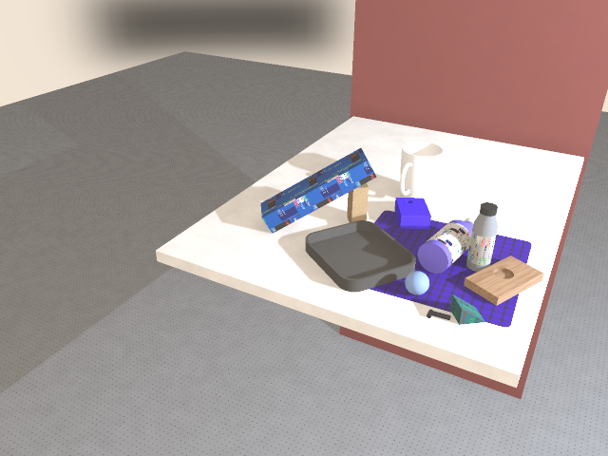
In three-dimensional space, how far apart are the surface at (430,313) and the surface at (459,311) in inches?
2 inches
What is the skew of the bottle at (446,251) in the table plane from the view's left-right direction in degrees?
51 deg
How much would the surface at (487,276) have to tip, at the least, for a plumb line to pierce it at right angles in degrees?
1 deg
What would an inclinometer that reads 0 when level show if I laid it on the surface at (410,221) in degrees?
90 deg
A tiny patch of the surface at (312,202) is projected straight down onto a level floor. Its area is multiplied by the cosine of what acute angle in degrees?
90 deg
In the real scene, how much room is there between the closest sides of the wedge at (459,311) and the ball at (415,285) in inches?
2 inches
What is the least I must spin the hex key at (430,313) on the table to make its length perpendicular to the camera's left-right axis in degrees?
64 deg
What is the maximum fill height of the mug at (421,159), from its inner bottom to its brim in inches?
5 inches
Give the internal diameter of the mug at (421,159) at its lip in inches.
4 inches
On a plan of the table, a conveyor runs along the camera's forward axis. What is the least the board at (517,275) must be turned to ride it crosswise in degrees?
35 deg
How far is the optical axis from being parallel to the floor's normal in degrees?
60 deg
